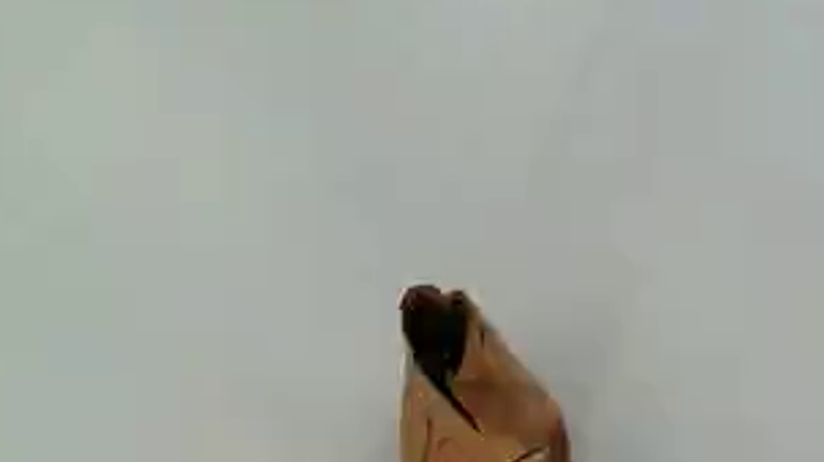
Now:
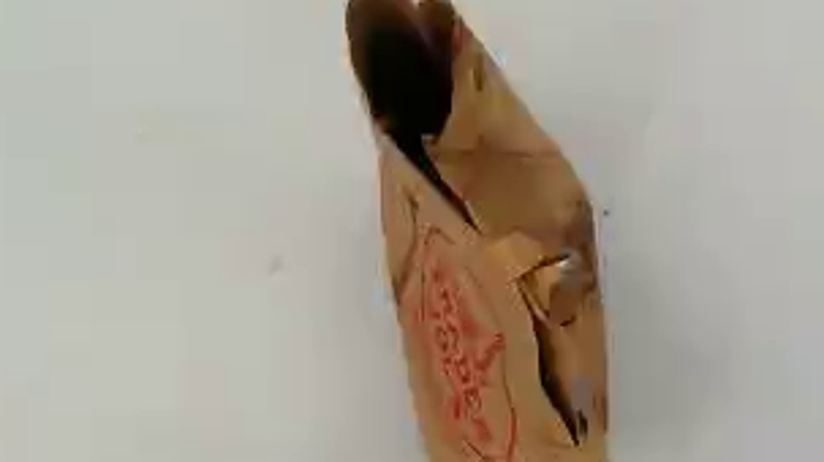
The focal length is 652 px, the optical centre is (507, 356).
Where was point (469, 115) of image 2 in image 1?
[476, 358]
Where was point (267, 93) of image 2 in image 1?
[316, 350]
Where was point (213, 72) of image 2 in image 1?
[276, 335]
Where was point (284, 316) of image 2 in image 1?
out of view
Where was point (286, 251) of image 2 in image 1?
out of view
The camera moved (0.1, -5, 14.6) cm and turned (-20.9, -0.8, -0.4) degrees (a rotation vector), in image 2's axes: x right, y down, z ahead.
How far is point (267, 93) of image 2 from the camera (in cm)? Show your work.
Match in image 1: (316, 350)
Lens distortion: small
Corrected for the turn = (316, 350) rotated by (20.9, 0.8, 0.4) degrees = (313, 99)
Disparity in x = 313 − 267 = 46 px
Pixels from centre = 313 − 507 = -194 px
Depth = (focal length × move right − pixels from centre × move ahead) ÷ disparity = (652 × 0.1 − (-194) × 14.6) ÷ 46 = (65.2 − (-2832.4)) ÷ 46 = 2897.6 ÷ 46 = 63.0 cm
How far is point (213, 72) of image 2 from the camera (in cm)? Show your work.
Match in image 1: (276, 335)
Lens distortion: small
Corrected for the turn = (276, 335) rotated by (20.9, 0.8, 0.4) degrees = (268, 82)
Disparity in x = 268 − 213 = 55 px
Pixels from centre = 268 − 507 = -239 px
Depth = (focal length × move right − pixels from centre × move ahead) ÷ disparity = (652 × 0.1 − (-239) × 14.6) ÷ 55 = (65.2 − (-3489.4)) ÷ 55 = 3554.6 ÷ 55 = 64.6 cm
